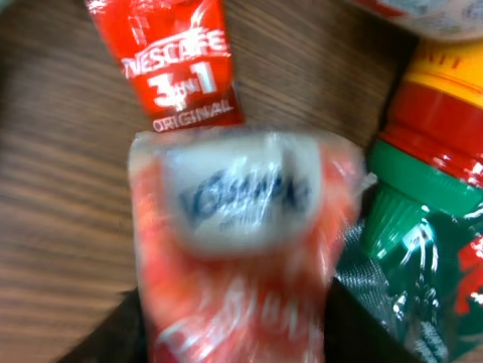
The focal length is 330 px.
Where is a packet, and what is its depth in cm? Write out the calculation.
Location: (163, 35)
Edge pixels: (120, 69), (229, 50)
Span in the image = √((229 - 120)² + (69 - 50)²) = 111 px
Physical span ≈ 3.1 cm
Depth = focal length × physical span / span in the image = 330 × 3.1 / 111 = 9.2 cm
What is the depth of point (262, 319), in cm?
7.1
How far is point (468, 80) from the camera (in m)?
0.093
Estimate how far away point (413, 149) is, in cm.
10.8
